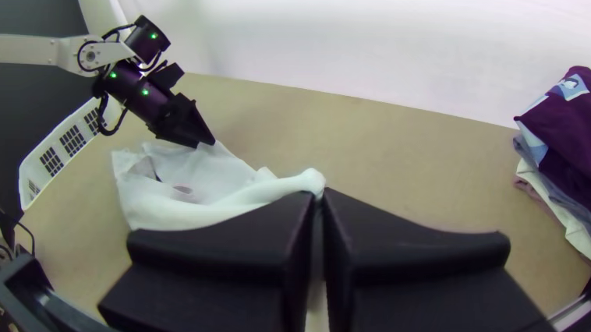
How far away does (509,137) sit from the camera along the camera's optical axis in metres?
0.323

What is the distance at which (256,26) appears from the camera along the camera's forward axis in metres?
0.570

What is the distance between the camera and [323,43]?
51.4 centimetres

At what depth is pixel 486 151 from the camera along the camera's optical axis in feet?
1.053

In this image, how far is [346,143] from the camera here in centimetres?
40.0

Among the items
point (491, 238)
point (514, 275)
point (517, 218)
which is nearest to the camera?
point (491, 238)

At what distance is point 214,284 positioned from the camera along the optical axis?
0.041 m

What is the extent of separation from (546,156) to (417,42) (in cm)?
30.8

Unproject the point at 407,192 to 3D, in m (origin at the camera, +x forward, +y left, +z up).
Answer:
(0.315, -0.139, -0.036)

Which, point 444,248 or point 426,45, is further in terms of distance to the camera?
point 426,45

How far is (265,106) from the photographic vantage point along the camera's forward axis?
1.683 ft

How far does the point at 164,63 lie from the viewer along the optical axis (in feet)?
1.223

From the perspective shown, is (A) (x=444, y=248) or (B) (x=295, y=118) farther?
(B) (x=295, y=118)

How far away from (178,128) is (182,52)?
1.809 ft

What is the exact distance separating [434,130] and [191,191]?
1.245ft

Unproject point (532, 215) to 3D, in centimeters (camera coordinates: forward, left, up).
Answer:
(23.4, -28.9, -7.8)

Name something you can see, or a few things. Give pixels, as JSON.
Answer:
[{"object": "white cloth", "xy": [308, 181]}]

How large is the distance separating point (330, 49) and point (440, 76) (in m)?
0.235
